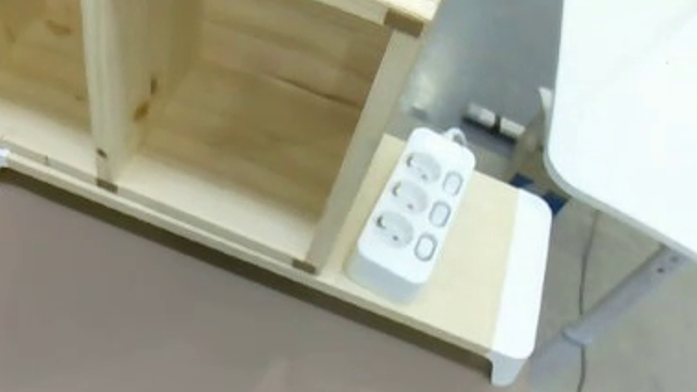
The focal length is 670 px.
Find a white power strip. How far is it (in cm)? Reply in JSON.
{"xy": [412, 214], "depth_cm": 58.5}
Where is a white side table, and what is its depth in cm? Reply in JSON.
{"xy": [690, 103], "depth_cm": 93.6}
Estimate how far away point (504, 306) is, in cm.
59.9
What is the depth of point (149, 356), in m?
0.57
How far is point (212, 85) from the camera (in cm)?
63.8
